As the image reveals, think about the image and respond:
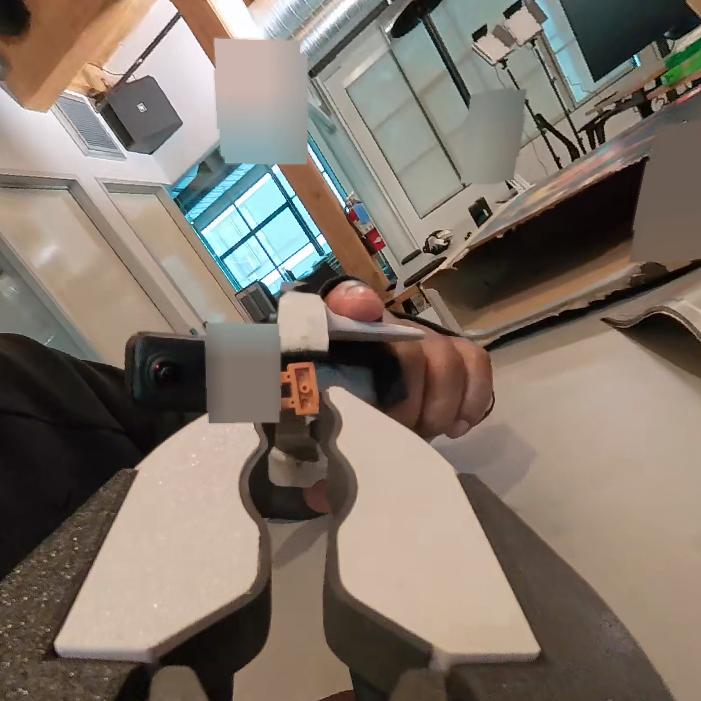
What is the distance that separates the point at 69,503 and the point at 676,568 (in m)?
0.333

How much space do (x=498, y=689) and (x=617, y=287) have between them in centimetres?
38.8

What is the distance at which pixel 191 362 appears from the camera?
262 millimetres

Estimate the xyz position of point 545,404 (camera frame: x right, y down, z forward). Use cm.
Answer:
(12.4, 4.0, 32.0)

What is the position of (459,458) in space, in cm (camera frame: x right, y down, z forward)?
(7.1, 7.6, 31.7)

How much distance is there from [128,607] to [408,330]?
0.487 feet

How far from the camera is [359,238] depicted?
3.094 m

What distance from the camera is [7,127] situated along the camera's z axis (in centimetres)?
297.3

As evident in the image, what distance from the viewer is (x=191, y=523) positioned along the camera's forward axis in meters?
0.076

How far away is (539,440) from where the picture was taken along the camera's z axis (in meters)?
0.285

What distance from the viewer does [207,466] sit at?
90 millimetres

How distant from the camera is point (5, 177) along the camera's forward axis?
268.1 cm

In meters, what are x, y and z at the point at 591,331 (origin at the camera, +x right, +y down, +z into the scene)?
(0.177, -0.007, 0.384)

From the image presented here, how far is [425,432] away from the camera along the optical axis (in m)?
0.239

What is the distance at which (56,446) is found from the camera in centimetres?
31.5
